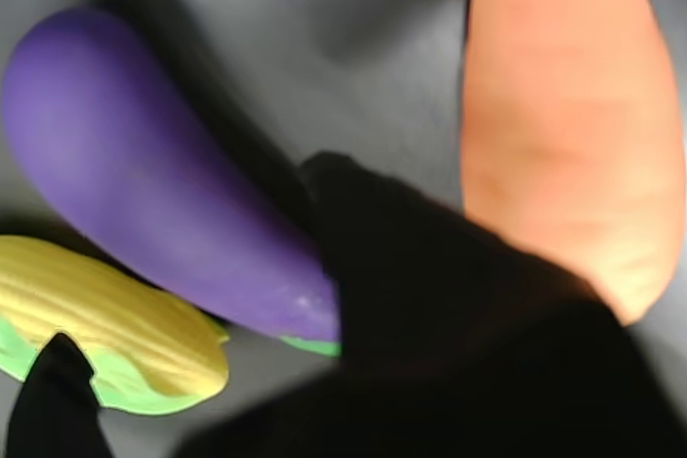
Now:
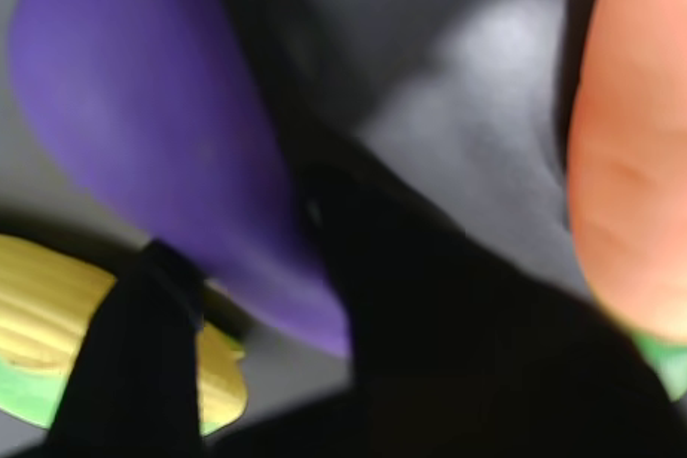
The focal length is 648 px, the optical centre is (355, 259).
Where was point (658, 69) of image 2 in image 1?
[507, 96]
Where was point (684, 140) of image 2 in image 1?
[533, 155]
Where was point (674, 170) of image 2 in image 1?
[526, 180]
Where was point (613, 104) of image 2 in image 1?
[477, 127]
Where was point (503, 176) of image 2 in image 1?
[424, 185]
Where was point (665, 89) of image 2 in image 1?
[514, 113]
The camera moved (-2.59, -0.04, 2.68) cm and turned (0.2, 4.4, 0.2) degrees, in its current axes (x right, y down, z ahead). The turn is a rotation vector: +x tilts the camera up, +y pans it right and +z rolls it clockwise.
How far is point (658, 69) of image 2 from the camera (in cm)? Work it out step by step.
Match in image 1: (507, 96)
Lens distortion: too large to triangulate
Depth by eye ≈ 8.1 cm
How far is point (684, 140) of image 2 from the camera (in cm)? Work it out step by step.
Match in image 1: (533, 155)
Lens distortion: too large to triangulate
Depth by eye ≈ 8.3 cm
